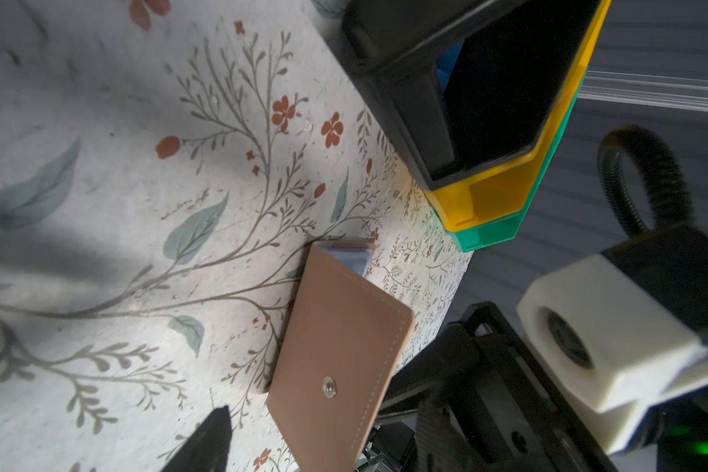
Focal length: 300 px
Say whether the tan card holder at column 350, row 326 is less than 3 cm from the pincer tips. Answer: Nope.
